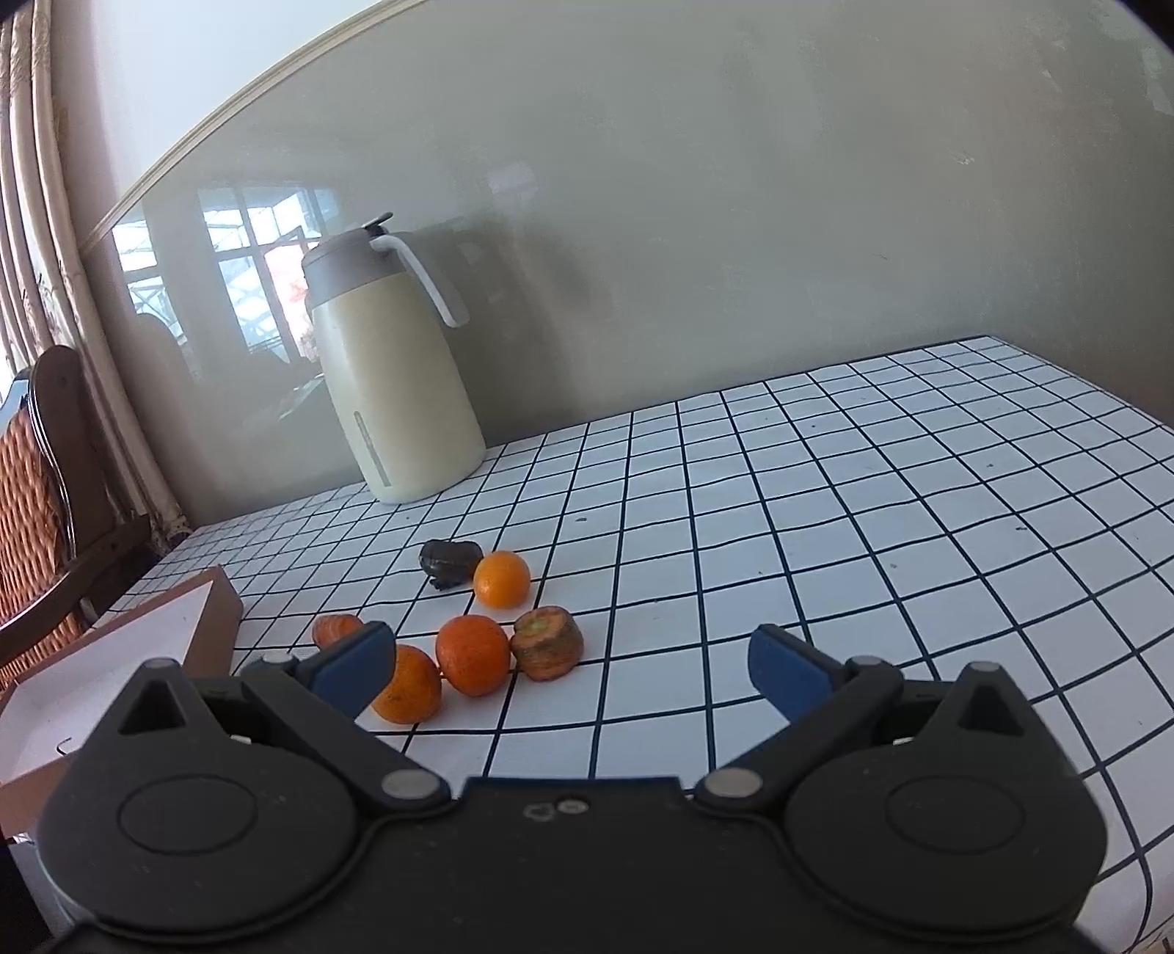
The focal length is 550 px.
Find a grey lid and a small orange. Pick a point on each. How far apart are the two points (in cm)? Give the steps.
Grey lid: at (344, 263), depth ~ 44.3 cm
Small orange: at (503, 574), depth ~ 30.7 cm
Difference across the image ~ 31.4 cm
Depth difference = 44.3 - 30.7 = 13.6 cm
Total distance = sqrt(difference across the image**2 + depth difference**2) = sqrt(31.4**2 + 13.6**2) = 34.2 cm
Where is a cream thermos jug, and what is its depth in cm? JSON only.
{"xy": [373, 299], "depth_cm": 46.1}
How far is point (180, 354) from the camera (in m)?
0.654
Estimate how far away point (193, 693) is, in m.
0.067
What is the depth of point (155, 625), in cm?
39.1
